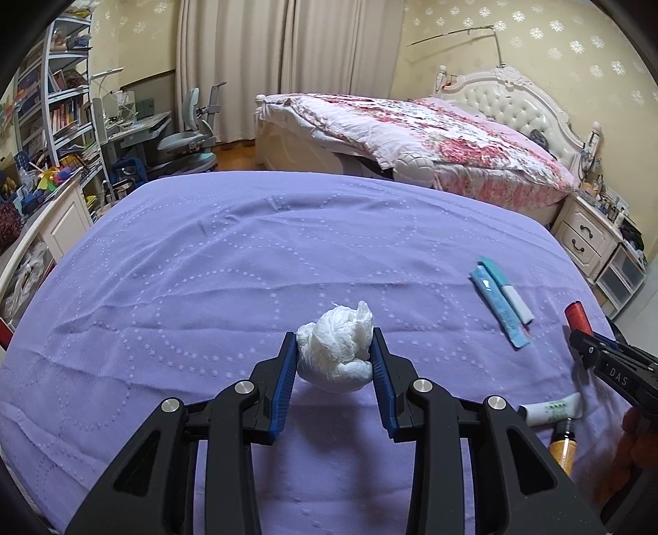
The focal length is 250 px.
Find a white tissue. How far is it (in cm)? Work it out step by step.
Pixel: (334, 363)
Endpoints: (298, 347), (369, 347)
Span in the image = 369 - 298 = 71 px
True span: about 3.0 cm
Depth = focal length * true span / span in the image = 250 * 3.0 / 71 = 10.6 cm
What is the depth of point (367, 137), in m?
0.583
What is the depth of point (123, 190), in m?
1.101
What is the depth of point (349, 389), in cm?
10.0
